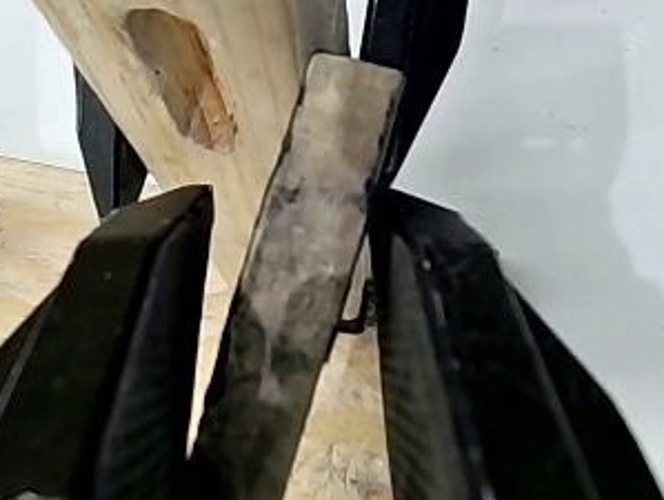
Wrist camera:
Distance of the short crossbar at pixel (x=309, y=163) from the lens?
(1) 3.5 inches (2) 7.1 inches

(1) 3.5 inches

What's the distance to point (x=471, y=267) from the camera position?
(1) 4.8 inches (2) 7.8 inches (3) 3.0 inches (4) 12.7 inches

(3) 3.0 inches

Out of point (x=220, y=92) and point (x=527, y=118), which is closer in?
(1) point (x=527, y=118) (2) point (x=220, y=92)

(2) point (x=220, y=92)

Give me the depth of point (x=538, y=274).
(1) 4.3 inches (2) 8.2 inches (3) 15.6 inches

(2) 8.2 inches

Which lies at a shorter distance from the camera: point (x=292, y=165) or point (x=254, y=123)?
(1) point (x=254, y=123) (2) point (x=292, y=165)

(2) point (x=292, y=165)

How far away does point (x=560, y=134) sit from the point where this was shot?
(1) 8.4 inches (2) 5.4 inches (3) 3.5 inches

(1) 8.4 inches

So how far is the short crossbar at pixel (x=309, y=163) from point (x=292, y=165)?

0.1 inches

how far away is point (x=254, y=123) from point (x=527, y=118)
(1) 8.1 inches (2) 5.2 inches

(2) 5.2 inches

